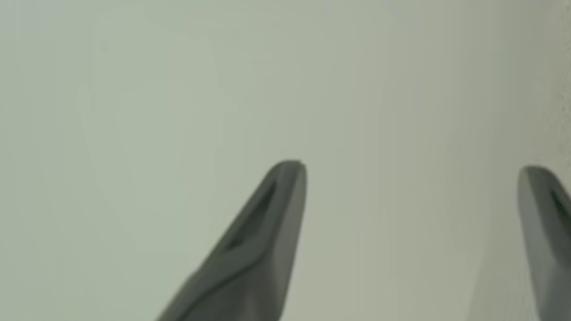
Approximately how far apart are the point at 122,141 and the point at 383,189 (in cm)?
38.3

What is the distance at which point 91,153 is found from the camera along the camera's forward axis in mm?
860

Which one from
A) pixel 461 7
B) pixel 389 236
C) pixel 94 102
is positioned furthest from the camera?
pixel 389 236

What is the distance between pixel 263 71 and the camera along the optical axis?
75.4cm

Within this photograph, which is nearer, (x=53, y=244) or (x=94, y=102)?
(x=94, y=102)

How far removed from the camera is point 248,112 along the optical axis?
796mm

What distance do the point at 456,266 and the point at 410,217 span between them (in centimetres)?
15.2

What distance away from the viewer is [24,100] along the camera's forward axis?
81.5cm

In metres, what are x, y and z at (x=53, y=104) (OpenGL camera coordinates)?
(-0.302, 0.076, -0.816)

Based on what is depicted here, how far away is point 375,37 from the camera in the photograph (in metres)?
0.703

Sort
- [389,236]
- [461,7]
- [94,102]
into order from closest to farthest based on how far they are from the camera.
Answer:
1. [461,7]
2. [94,102]
3. [389,236]

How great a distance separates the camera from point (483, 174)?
81.3 centimetres

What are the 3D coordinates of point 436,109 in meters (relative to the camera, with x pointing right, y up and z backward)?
(0.212, 0.074, -0.754)

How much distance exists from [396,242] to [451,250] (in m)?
0.102

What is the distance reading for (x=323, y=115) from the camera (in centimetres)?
78.5

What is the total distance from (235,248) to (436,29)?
0.652 m

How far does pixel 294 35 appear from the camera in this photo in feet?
2.355

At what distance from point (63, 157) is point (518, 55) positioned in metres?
0.657

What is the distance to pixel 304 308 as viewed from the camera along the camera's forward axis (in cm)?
106.2

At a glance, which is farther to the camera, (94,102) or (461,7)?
(94,102)

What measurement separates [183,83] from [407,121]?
30.9cm

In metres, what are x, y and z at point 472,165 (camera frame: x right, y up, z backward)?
(0.286, -0.008, -0.805)
